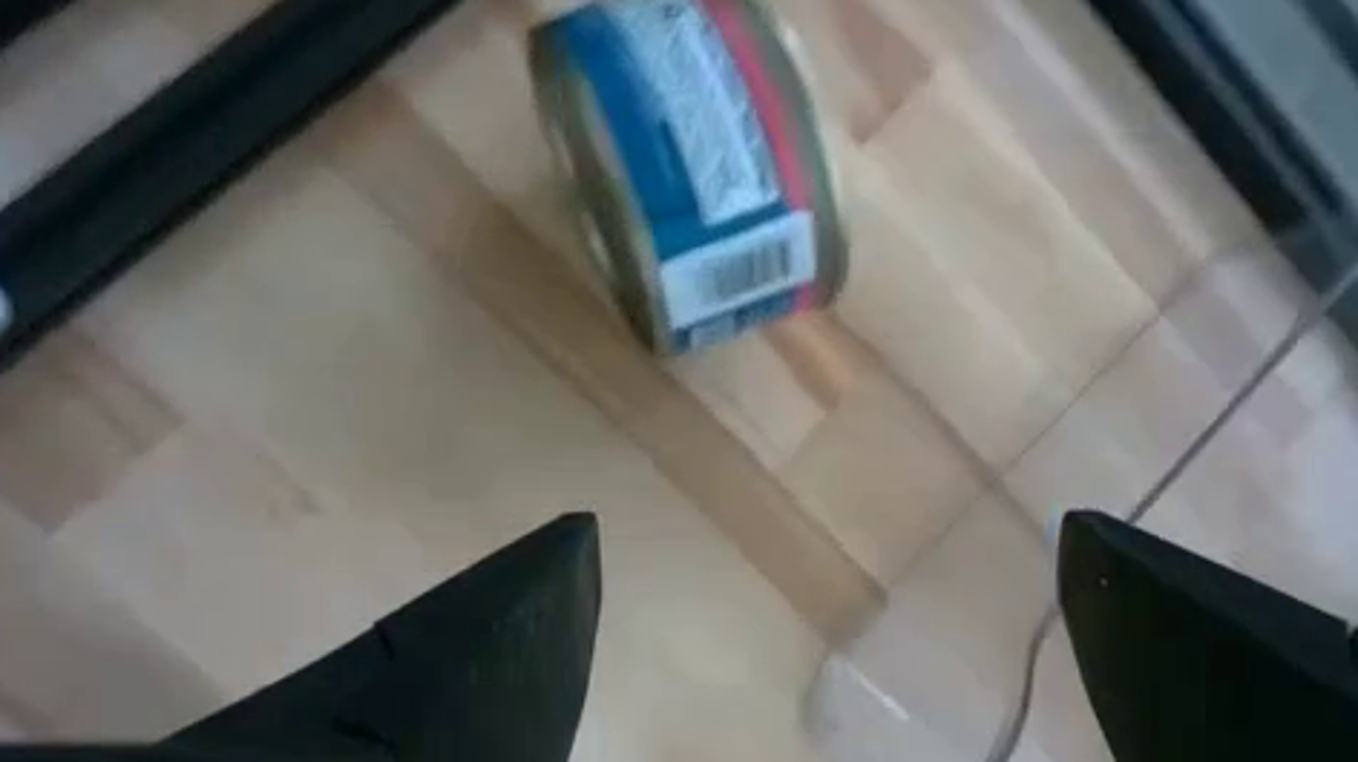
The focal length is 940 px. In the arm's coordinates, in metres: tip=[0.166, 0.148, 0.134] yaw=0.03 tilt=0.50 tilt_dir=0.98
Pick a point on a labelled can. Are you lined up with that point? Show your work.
Labelled can: at (686, 153)
Going straight down, the gripper lands at: (630, 481)
Error right in the image ≈ -0.002 m
Error up in the image ≈ 0.067 m
Image right, in the arm's axes = (cos(yaw), sin(yaw)) = (cos(0.03), sin(0.03)) = (1.000, 0.030)
Image up, in the arm's axes = (-sin(yaw), cos(yaw)) = (-0.030, 1.000)
Move = error right × image right + error up × image up = -0.002 × (1.000, 0.030) + 0.067 × (-0.030, 1.000) = (-0.004, 0.067) m
Goal = tip + move = (0.166, 0.148) + (-0.004, 0.067) = (0.162, 0.215) m
Distance to move = √((-0.004)² + 0.067²) = 0.067 m
Lined up (within 0.02 m)? 0.067 ≥ 0.02, so no
